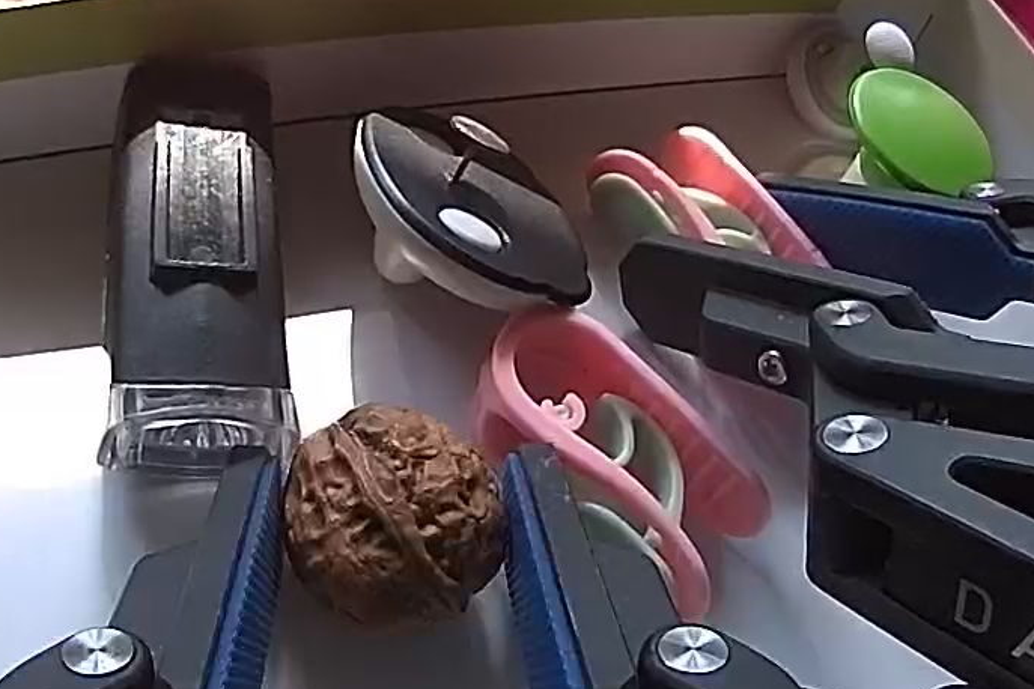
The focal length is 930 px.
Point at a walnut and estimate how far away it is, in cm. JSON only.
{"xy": [392, 503], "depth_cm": 10.7}
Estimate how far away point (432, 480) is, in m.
0.110
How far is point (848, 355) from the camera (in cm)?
9.6
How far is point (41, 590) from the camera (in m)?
0.116
